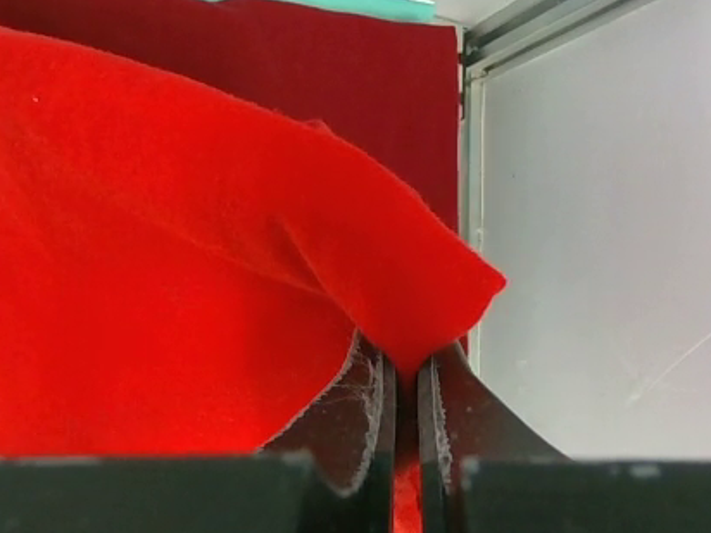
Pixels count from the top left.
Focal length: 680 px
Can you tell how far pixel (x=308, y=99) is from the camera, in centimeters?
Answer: I'd estimate 34.6cm.
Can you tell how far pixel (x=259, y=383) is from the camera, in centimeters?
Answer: It's about 17.8cm away.
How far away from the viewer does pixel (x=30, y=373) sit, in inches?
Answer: About 8.3in from the camera.
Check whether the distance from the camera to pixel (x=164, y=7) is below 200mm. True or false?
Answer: false
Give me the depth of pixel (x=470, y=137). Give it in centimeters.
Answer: That's 49.2cm.
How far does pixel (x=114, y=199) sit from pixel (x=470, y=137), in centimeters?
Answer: 35.8cm or so.
